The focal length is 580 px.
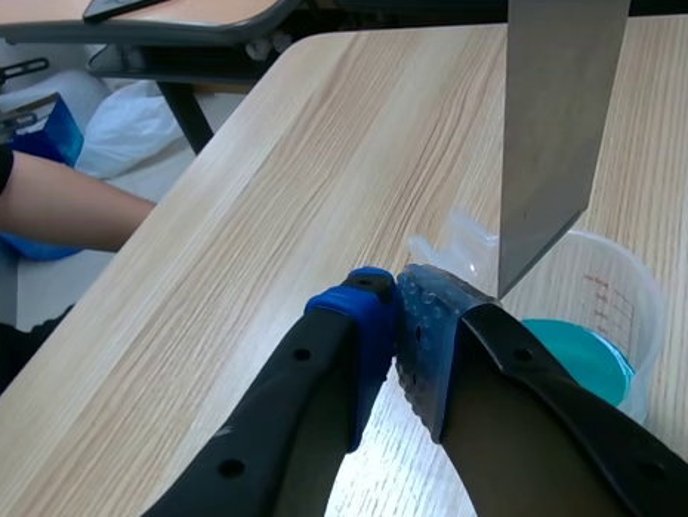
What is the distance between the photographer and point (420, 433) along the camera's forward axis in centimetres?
29.1

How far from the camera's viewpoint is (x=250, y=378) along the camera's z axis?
344mm

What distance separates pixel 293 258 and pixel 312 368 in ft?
1.06

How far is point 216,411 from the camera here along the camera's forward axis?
0.33 m

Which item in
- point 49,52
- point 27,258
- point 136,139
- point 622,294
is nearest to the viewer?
point 622,294

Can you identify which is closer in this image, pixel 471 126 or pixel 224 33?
pixel 471 126

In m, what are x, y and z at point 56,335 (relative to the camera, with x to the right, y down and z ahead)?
(-0.206, 0.055, 0.416)

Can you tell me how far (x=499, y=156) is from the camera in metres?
0.42

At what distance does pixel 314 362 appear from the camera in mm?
83

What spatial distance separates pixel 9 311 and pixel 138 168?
65.5cm

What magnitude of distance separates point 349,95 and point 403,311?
1.491 ft

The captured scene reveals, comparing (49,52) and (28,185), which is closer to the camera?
(28,185)

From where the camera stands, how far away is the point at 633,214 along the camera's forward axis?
35.0 cm

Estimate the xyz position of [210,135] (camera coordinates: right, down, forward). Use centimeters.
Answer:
(-35.4, -32.7, 155.8)

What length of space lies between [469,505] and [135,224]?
1.719 feet

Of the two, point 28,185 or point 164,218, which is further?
point 28,185

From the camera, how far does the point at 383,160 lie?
45.1 centimetres

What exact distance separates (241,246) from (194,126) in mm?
1169

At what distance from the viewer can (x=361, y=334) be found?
3.79 inches

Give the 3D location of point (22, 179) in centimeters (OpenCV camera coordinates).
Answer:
(-33.9, -8.3, 61.5)

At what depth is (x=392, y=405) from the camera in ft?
1.00

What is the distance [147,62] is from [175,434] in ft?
3.11

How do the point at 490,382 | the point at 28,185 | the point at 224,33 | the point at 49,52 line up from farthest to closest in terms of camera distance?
the point at 49,52 > the point at 224,33 > the point at 28,185 > the point at 490,382
